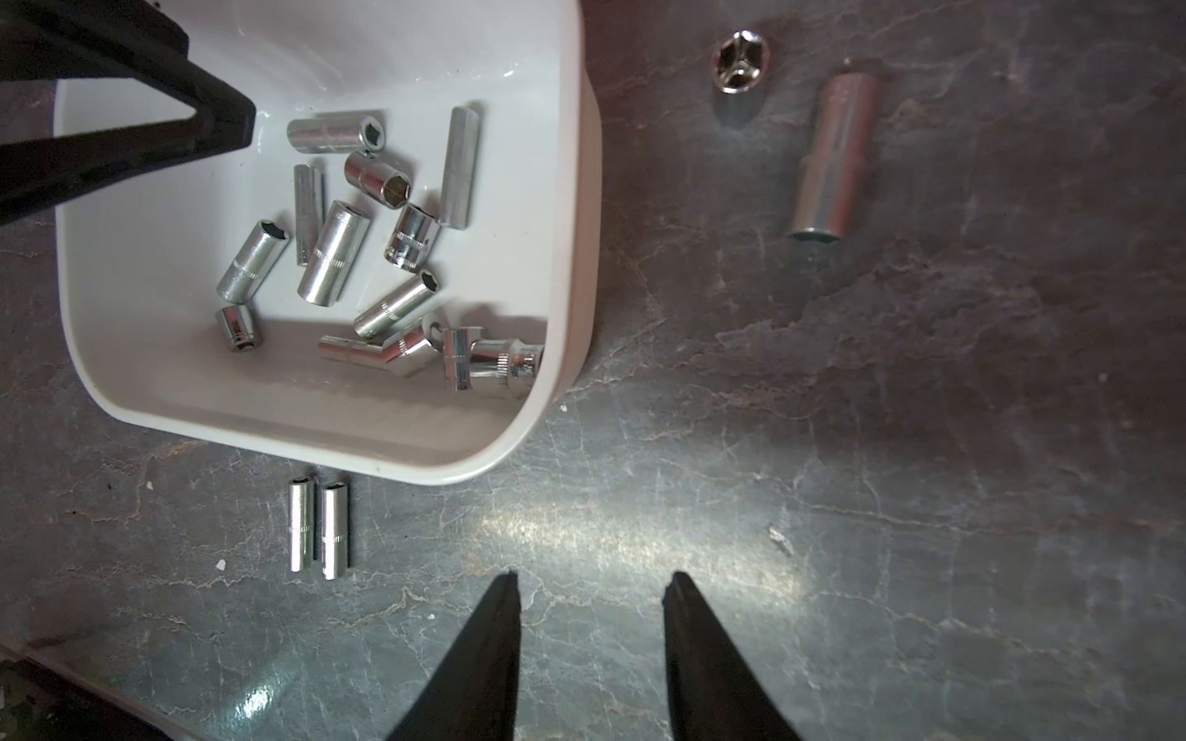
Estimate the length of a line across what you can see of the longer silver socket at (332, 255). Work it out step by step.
Real size ≈ 5.0 cm
Edges: (313, 303), (353, 208)
Apparent size = √((353 − 313)² + (303 − 208)²) = 103 px
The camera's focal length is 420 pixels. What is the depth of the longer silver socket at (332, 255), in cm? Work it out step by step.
Distance from the camera = focal length × real size / apparent size = 420 × 5.0 / 103 = 20.4 cm
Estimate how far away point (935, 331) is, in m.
0.14
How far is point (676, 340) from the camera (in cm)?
16.9
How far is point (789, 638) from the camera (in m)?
0.16
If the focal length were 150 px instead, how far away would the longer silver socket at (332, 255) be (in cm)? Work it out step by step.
Distance from the camera = focal length × real size / apparent size = 150 × 5.0 / 103 = 7.3 cm
